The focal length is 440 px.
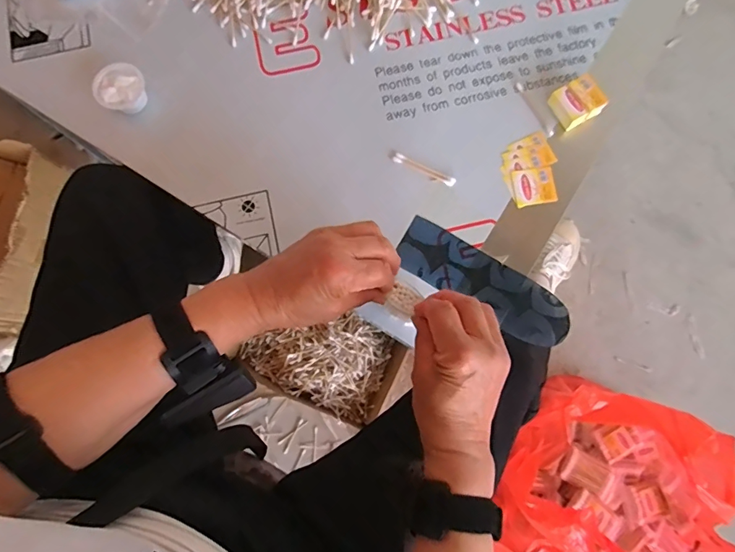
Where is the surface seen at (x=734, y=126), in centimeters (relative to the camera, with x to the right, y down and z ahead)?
(79.3, -32.3, 95.4)

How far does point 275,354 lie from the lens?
87.0cm

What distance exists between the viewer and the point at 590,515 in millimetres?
618

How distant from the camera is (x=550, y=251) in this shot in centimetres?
84.5

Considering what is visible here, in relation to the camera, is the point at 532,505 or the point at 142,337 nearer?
the point at 142,337

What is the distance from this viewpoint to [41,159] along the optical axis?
2.610 feet

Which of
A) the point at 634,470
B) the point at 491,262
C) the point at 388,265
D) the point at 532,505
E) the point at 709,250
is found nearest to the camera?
the point at 388,265

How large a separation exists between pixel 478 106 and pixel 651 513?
689 mm

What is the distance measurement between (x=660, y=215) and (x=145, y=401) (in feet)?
3.345

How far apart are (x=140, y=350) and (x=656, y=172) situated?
104.2 cm

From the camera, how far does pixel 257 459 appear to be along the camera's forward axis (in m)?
0.469

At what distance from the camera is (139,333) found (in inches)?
12.34

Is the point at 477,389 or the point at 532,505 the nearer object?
the point at 477,389

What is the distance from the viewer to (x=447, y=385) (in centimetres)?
31.1

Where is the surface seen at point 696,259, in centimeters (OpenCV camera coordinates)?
(68.2, -3.4, 91.4)

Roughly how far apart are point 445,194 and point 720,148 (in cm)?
84.4

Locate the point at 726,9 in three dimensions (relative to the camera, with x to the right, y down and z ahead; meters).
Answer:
(0.779, -0.579, 0.960)

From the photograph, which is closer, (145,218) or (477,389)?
(477,389)

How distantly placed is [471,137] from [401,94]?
0.309 feet

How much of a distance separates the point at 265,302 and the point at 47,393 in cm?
14.5

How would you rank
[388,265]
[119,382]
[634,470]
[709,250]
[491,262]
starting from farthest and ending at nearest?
1. [709,250]
2. [634,470]
3. [491,262]
4. [388,265]
5. [119,382]

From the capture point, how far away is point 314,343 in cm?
83.1

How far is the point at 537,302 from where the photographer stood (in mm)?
455
